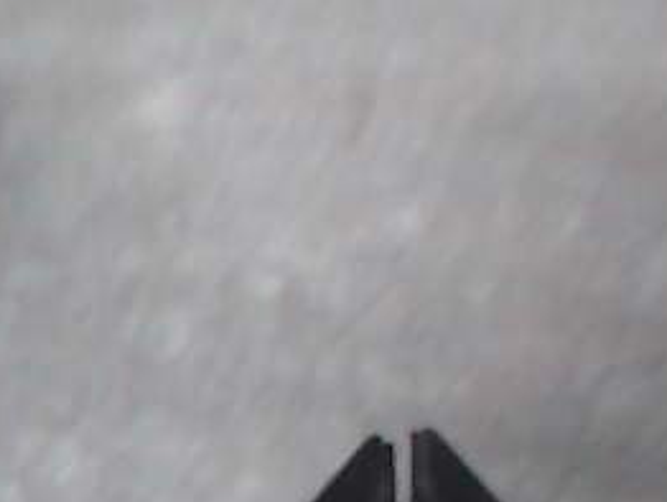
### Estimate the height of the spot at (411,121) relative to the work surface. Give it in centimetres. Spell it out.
zero centimetres

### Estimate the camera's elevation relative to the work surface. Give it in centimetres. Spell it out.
twenty-eight centimetres

